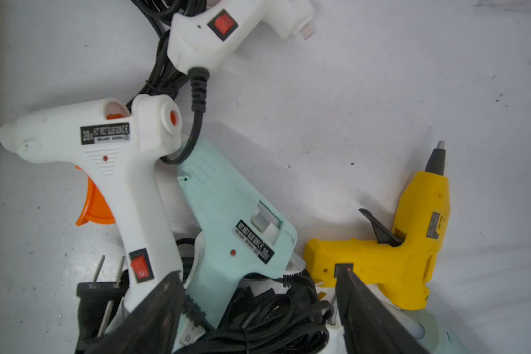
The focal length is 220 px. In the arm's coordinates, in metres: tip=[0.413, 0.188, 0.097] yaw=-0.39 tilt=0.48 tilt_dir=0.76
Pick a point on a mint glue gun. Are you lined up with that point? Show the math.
Mint glue gun: pixel (227, 207)
Spot straight below the gripper: (250, 248)
Gap right in the image ≈ -0.014 m
Gap up in the image ≈ 0.023 m
Image right, in the arm's axes = (cos(yaw), sin(yaw)) = (cos(-0.39), sin(-0.39)) = (0.925, -0.380)
Image up, in the arm's axes = (-sin(yaw), cos(yaw)) = (0.380, 0.925)
Move = gap right · image right + gap up · image up = -0.014 · (0.925, -0.380) + 0.023 · (0.380, 0.925) = (-0.004, 0.027) m
New position = tip + move = (0.413, 0.188) + (-0.004, 0.027) = (0.409, 0.215) m
Distance to move = √((-0.004)² + 0.027²) = 0.027 m
Lined up (within 0.02 m)? 0.027 ≥ 0.02, so no
